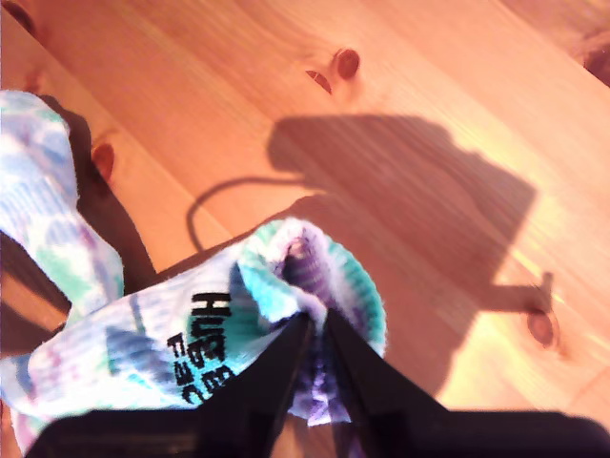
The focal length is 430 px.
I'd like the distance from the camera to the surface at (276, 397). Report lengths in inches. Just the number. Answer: 3.2
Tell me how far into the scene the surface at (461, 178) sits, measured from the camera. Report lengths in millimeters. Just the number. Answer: 222
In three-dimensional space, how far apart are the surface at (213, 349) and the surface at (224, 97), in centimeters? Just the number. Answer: 15.5
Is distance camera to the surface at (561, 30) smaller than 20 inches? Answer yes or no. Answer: yes
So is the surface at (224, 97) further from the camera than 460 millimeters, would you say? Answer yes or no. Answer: no
